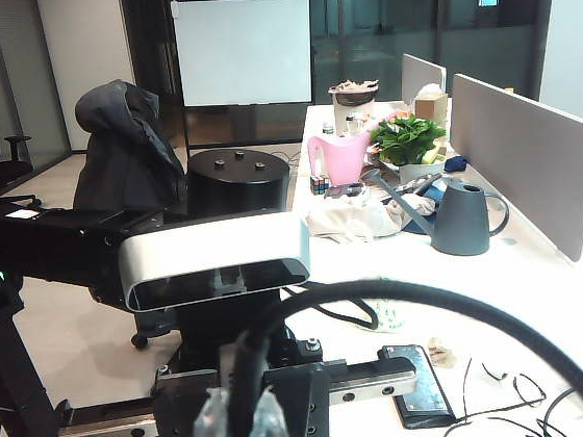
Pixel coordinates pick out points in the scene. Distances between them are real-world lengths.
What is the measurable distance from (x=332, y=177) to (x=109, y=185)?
0.78 meters

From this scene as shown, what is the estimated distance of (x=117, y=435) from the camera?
0.728 feet

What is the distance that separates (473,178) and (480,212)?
0.62 m

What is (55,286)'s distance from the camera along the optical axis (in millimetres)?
2833

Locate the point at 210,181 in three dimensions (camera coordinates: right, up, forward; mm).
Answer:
(-44, 20, 260)

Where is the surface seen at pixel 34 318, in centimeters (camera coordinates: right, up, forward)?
(-136.4, -53.4, 251.4)

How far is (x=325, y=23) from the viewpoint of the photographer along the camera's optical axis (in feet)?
14.77

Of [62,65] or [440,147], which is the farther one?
[62,65]

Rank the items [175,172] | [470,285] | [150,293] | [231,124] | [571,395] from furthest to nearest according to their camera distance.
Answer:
[231,124]
[175,172]
[470,285]
[571,395]
[150,293]

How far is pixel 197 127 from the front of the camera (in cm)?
504.5

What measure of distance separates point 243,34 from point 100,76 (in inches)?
93.19

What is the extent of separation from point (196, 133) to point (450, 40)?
8.812 feet

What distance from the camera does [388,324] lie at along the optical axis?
94.6cm

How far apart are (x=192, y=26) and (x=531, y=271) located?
318.5 cm

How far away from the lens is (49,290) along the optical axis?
2784 mm

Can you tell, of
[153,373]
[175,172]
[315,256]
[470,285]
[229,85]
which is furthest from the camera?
[229,85]

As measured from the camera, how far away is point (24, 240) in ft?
1.20

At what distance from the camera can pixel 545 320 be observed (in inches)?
38.12

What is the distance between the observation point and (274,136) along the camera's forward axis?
16.559 feet

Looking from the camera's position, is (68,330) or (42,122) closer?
(68,330)

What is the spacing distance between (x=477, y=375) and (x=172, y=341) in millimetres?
1705

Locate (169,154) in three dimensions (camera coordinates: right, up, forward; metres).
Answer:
(-0.400, 0.209, 1.544)

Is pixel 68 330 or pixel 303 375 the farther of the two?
pixel 68 330
